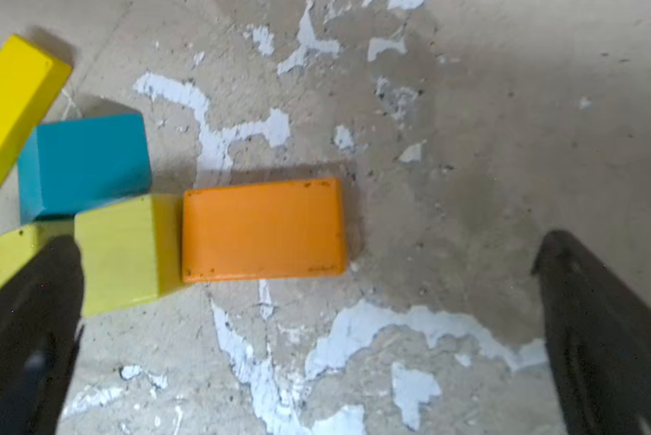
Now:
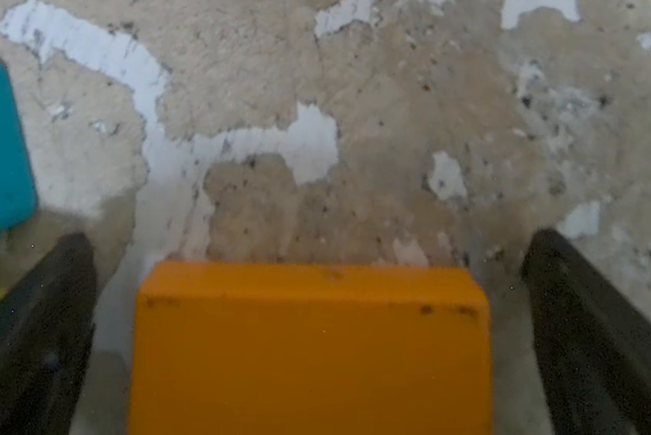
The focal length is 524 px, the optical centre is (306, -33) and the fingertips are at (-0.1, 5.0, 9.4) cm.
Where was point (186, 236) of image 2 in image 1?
[220, 177]
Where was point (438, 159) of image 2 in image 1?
[338, 129]
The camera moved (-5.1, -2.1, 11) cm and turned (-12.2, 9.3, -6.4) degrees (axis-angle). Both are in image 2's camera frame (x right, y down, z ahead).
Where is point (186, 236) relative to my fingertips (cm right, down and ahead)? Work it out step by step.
Same point in image 1: (220, 177)
Lens distortion: small
Corrected for the turn = (220, 177) rotated by (12.2, -9.3, 6.4) degrees = (120, 47)
Disparity in y = 47 − 236 = -189 px
Pixels from centre = 47 − (-33) = 80 px
Depth = (focal length × move down − pixels from centre × move ahead) / disparity = (524 × (-2.1) − 80 × 11) / (-189) = (-1100.4 − 880) / (-189) = -1980.4 / (-189) = 10.5 cm
Right of the camera ≈ -2.4 cm
Down from the camera ≈ 5.1 cm
Offset = (right, down, depth) − fingertips = (-2.4, 5.1, 10.5) − (-0.1, 5.0, 9.4) = (-2.3, 0.1, 1.1) cm
Between the fingers? maybe
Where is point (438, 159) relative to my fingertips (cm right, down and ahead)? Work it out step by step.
Same point in image 1: (338, 129)
Lens distortion: small
Corrected for the turn = (338, 129) rotated by (12.2, -9.3, 6.4) degrees = (241, 11)
Disparity in x = 241 − 438 = -197 px
Pixels from centre = 241 − 306 = -65 px
Depth = (focal length × move right − pixels from centre × move ahead) / disparity = (524 × (-5.1) − (-65) × 11) / (-197) = (-2672.4 − (-715)) / (-197) = -1957.4 / (-197) = 9.9 cm
Right of the camera ≈ 2.5 cm
Down from the camera ≈ 3.4 cm
Offset = (right, down, depth) − fingertips = (2.5, 3.4, 9.9) − (-0.1, 5.0, 9.4) = (2.6, -1.6, 0.5) cm
Between the fingers? maybe
